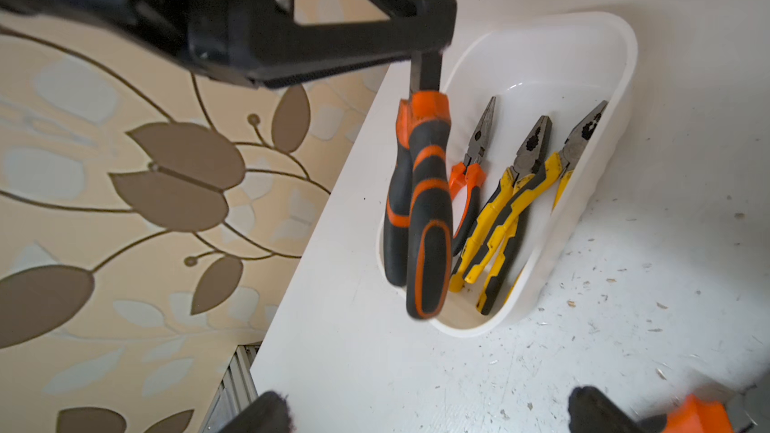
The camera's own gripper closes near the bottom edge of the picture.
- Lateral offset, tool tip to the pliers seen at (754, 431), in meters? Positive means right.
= 0.166
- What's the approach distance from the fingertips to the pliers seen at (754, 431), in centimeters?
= 3.4
